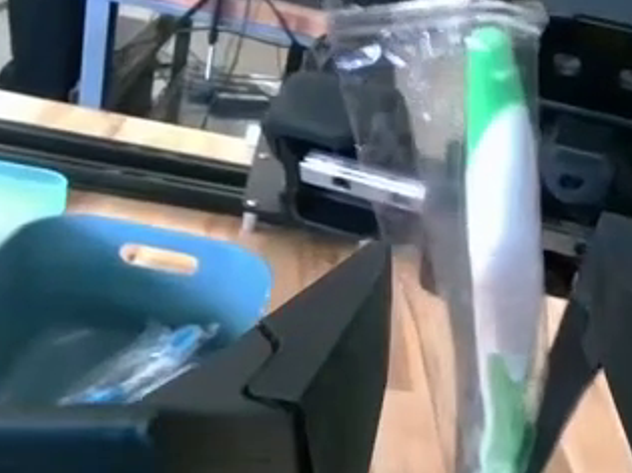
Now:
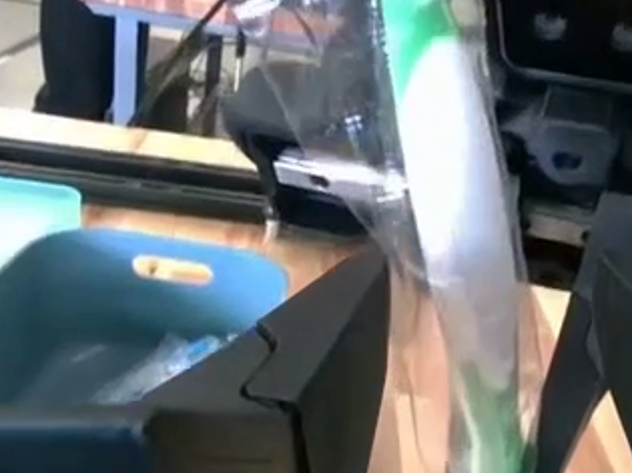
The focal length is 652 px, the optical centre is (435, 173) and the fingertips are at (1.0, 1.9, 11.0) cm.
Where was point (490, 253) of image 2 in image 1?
[523, 271]
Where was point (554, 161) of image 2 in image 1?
[560, 182]
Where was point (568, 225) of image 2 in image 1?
[563, 238]
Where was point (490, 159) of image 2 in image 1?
[533, 194]
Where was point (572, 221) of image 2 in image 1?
[568, 234]
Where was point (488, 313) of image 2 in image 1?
[512, 319]
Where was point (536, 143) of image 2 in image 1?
[546, 165]
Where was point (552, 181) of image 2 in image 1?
[557, 199]
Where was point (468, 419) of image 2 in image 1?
[485, 406]
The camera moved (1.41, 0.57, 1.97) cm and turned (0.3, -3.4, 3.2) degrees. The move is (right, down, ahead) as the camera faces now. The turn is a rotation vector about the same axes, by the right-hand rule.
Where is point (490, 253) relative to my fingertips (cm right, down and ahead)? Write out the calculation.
Same point in image 1: (523, 271)
Lens distortion: small
Without the rotation = (523, 271) rotated by (-0.3, 3.4, -3.2) degrees = (568, 269)
Shift in x = 568 - 490 = 78 px
Pixels from centre = 568 - 435 = 133 px
Depth = (focal length * move right - pixels from centre * move ahead) / shift = (652 * 1.41 - 133 * 1.97) / 78 = (919.32 - 262.01) / 78 = 657.31 / 78 = 8.4 cm
Right of the camera = (x - centre x) * depth / focal length = (490 - 435) * 8.4 / 652 = 0.7 cm
Down from the camera = (y - centre y) * depth / focal length = (253 - 173) * 8.4 / 652 = 1.0 cm
Offset = (right, down, depth) - fingertips = (0.7, 1.0, 8.4) - (1.0, 1.9, 11.0) = (-0.3, -0.9, -2.6) cm
Between the fingers? maybe
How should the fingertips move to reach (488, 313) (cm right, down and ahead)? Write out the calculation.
Same point in image 1: (512, 319)
Lens distortion: small
Without the rotation = (512, 319) rotated by (-0.3, 3.4, -3.2) degrees = (560, 318)
Shift in x = 560 - 488 = 72 px
Pixels from centre = 560 - 435 = 125 px
Depth = (focal length * move right - pixels from centre * move ahead) / shift = (652 * 1.41 - 125 * 1.97) / 72 = (919.32 - 246.25) / 72 = 673.07 / 72 = 9.3 cm
Right of the camera = (x - centre x) * depth / focal length = (488 - 435) * 9.3 / 652 = 0.8 cm
Down from the camera = (y - centre y) * depth / focal length = (313 - 173) * 9.3 / 652 = 2.0 cm
Offset = (right, down, depth) - fingertips = (0.8, 2.0, 9.3) - (1.0, 1.9, 11.0) = (-0.2, 0.1, -1.7) cm
Between the fingers? yes
